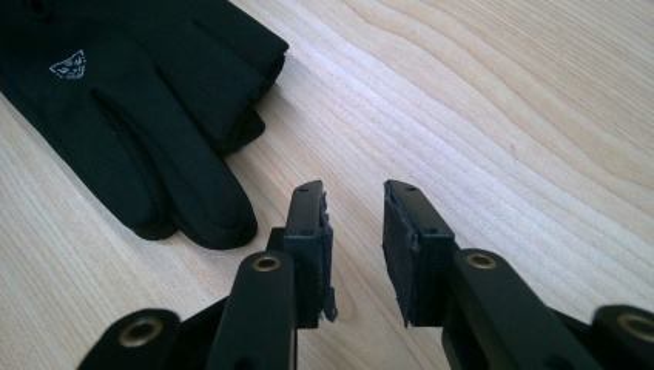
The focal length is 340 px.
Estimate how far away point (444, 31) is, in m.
0.170
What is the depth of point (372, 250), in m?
0.140
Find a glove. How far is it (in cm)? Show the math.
Location: (107, 104)
Edge pixels: (74, 169), (181, 71)
Size in pixels = sqrt((181 - 74)^2 + (169 - 71)^2) = 145 px
Actual size ≈ 6.2 cm
Distance = focal length * actual size / size in pixels = 340 * 6.2 / 145 = 14.5 cm
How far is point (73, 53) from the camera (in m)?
0.155
